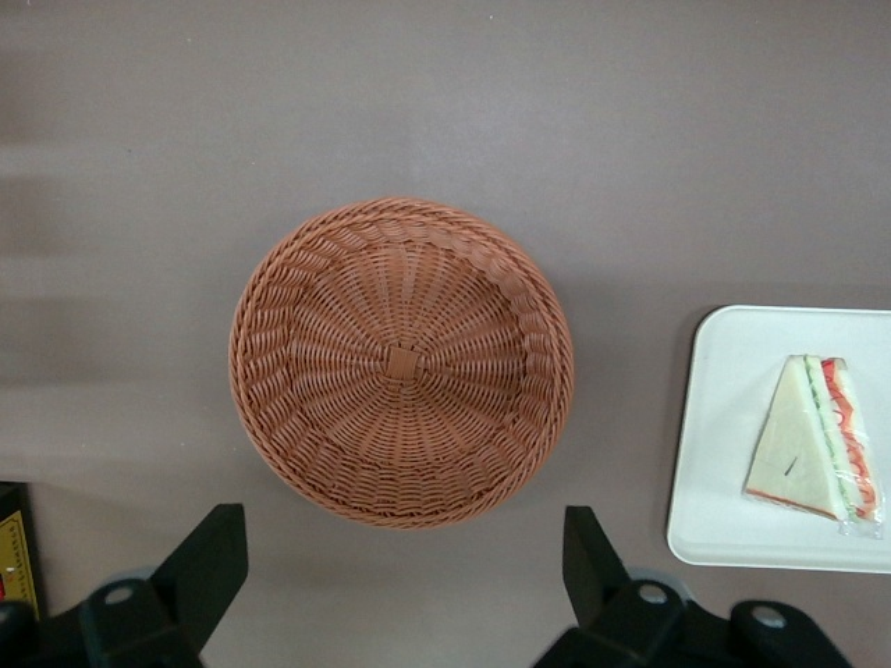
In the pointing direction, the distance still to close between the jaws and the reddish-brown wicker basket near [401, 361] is 334 mm.
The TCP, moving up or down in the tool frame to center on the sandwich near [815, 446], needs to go 80 mm down.
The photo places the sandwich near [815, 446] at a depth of 444 mm.
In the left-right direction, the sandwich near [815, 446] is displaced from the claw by 316 mm right.
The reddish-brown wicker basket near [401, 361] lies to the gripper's left.
